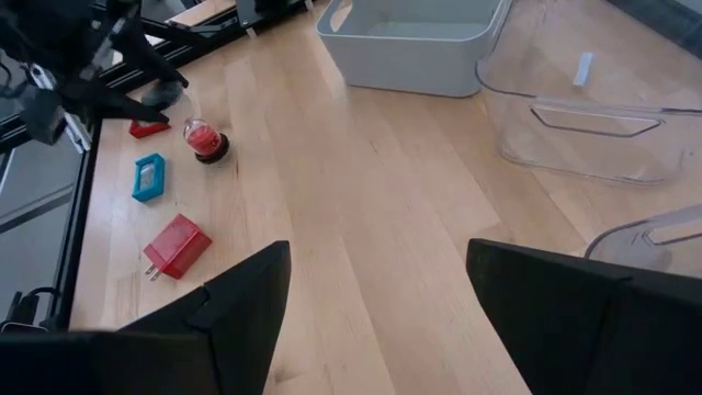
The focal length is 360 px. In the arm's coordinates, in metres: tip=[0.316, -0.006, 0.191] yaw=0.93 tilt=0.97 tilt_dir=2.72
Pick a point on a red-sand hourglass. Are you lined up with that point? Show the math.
Red-sand hourglass: pixel (203, 139)
Going straight down, the gripper lands at: (445, 359)
Gap right in the picture ≈ -0.242 m
Gap up in the picture ≈ 0.244 m
Picture right, in the arm's axes = (cos(yaw), sin(yaw)) = (cos(0.93), sin(0.93)) = (0.598, 0.802)
Picture up, in the arm's axes = (-sin(yaw), cos(yaw)) = (-0.802, 0.598)
Move = gap right × picture right + gap up × picture up = -0.242 × (0.598, 0.802) + 0.244 × (-0.802, 0.598) = (-0.340, -0.048) m
Target = tip + move = (0.316, -0.006) + (-0.340, -0.048) = (-0.024, -0.054) m
Length of the move = √((-0.340)² + (-0.048)²) = 0.343 m
Lined up (within 0.02 m)? 0.343 ≥ 0.02, so no
